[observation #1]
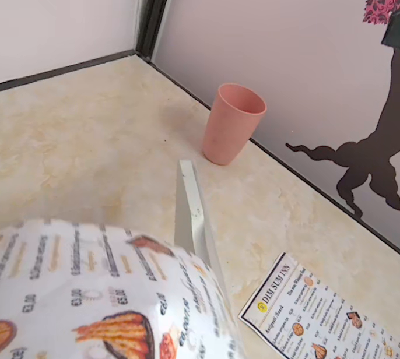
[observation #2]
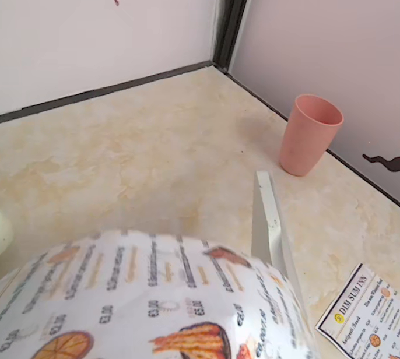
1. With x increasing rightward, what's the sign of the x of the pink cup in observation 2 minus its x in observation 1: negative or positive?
Positive.
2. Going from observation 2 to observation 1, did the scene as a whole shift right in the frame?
No.
